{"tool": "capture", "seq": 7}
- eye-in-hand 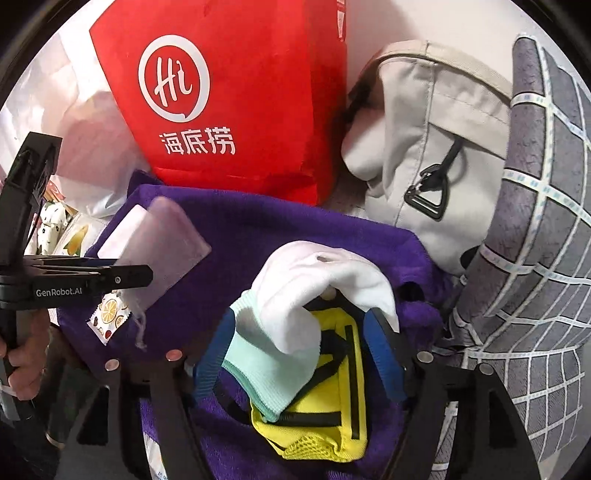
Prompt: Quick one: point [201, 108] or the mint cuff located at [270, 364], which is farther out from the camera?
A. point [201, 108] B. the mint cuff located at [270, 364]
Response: A. point [201, 108]

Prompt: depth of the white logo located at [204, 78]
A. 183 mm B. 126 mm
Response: B. 126 mm

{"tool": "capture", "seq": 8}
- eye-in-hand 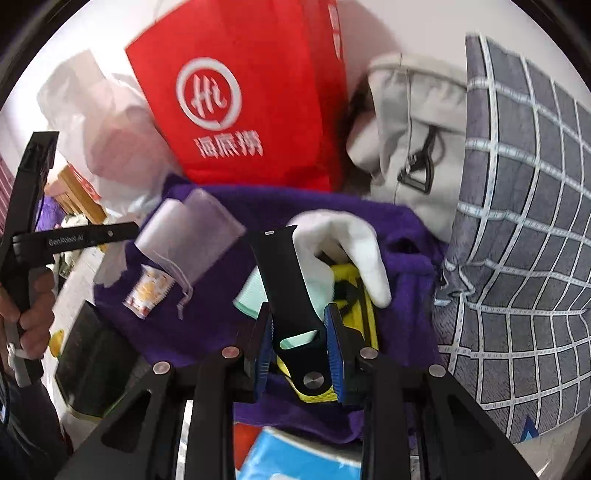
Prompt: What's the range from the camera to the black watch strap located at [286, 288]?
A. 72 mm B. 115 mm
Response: B. 115 mm

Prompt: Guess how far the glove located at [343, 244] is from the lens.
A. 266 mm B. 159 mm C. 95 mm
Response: B. 159 mm

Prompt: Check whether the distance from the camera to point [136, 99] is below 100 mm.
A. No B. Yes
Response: A. No

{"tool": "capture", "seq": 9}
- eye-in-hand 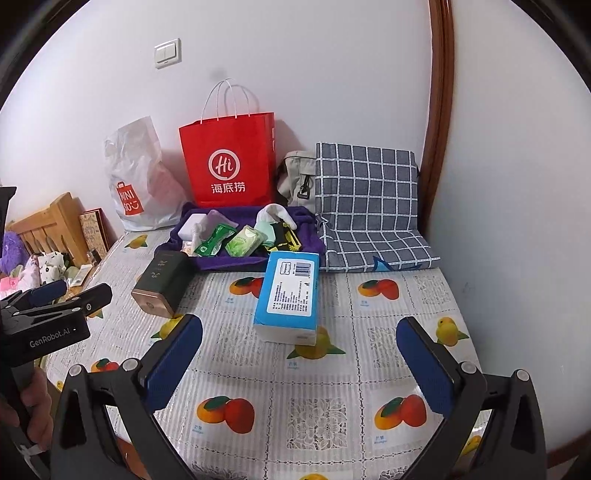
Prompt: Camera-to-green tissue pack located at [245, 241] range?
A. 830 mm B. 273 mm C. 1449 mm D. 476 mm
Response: D. 476 mm

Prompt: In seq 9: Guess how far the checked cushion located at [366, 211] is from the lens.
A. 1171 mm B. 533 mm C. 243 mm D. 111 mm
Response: B. 533 mm

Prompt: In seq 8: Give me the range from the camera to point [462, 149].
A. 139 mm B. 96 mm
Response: A. 139 mm

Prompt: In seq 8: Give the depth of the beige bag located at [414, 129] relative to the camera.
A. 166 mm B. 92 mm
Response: A. 166 mm

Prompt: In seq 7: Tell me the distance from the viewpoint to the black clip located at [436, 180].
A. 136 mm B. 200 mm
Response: A. 136 mm

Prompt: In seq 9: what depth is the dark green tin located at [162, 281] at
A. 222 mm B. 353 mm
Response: B. 353 mm

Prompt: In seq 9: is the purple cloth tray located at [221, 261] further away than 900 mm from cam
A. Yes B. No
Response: B. No

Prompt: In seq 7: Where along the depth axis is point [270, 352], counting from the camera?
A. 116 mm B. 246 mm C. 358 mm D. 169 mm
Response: A. 116 mm

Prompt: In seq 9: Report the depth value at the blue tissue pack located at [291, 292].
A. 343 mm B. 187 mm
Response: A. 343 mm

